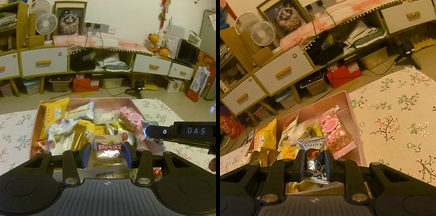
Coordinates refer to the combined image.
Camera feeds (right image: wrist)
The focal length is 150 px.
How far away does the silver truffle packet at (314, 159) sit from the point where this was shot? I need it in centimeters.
12.0 cm
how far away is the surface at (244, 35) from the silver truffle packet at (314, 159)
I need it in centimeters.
110.0 cm
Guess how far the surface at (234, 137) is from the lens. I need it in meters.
1.270 m
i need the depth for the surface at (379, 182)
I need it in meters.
0.067 m
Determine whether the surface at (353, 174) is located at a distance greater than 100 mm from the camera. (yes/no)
no
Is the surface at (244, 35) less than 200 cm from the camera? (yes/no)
yes
